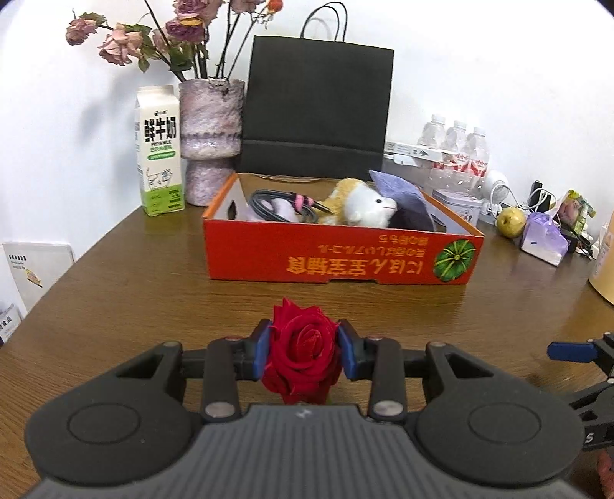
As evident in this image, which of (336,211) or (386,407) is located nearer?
(386,407)

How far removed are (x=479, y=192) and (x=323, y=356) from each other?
26.06 inches

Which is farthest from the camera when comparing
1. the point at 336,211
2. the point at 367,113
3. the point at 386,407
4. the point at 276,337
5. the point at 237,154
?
the point at 237,154

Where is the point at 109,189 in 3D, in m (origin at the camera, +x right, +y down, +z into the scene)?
(-0.496, -0.167, 0.587)

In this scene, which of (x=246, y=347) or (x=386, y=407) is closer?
(x=386, y=407)

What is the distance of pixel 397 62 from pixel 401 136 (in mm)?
176

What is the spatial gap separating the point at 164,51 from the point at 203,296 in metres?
0.44

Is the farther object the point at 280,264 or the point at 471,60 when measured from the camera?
the point at 471,60

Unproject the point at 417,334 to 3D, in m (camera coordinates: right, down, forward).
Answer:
(0.107, 0.075, 0.249)

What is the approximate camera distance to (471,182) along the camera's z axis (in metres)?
0.58

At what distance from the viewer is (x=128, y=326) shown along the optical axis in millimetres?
222

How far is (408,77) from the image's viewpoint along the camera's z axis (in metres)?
0.51

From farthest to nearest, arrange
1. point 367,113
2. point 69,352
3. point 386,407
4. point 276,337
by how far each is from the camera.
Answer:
1. point 367,113
2. point 69,352
3. point 276,337
4. point 386,407

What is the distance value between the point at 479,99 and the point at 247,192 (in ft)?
1.96

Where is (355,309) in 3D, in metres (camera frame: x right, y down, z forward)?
(0.051, 0.053, 0.278)

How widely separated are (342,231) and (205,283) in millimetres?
155

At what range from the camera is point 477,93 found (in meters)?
0.52

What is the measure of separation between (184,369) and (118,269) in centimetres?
28.5

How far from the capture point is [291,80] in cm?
42.4

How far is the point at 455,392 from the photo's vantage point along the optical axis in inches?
2.39

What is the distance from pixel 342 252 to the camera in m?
0.29

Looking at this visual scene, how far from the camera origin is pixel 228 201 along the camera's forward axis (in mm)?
370

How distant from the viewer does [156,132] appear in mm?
401
